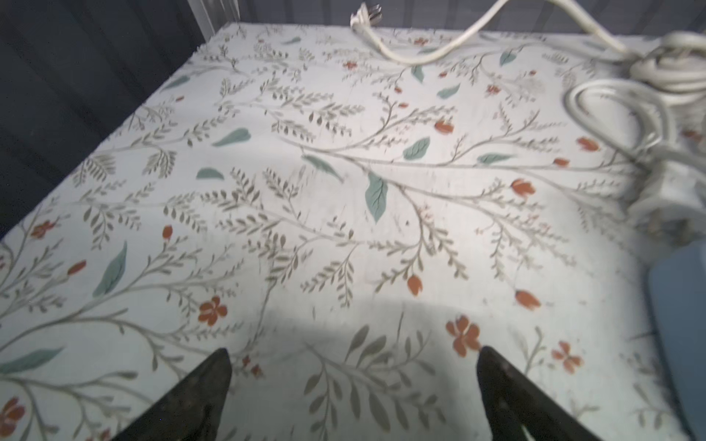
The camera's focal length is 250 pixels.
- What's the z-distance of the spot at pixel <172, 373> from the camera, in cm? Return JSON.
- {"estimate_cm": 11.6}
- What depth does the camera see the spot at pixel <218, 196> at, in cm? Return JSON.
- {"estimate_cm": 17.3}
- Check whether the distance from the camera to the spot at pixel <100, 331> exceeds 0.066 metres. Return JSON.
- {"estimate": true}
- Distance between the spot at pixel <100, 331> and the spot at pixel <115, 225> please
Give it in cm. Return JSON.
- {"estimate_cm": 6.7}
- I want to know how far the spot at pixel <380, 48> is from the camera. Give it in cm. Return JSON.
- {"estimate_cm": 27.2}
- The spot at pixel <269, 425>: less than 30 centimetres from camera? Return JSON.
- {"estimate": true}
